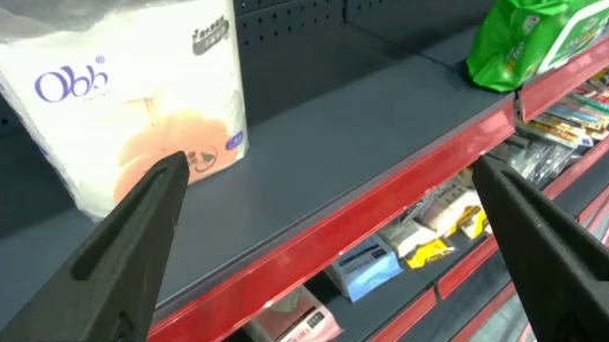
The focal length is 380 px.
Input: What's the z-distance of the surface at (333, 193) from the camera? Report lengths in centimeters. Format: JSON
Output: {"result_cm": 32.9}
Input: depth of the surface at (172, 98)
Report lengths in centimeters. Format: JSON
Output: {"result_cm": 28.5}
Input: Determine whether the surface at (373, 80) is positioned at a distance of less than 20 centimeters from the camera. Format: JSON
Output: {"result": false}
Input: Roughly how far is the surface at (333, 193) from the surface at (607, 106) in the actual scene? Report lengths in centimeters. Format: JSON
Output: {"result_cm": 116.3}
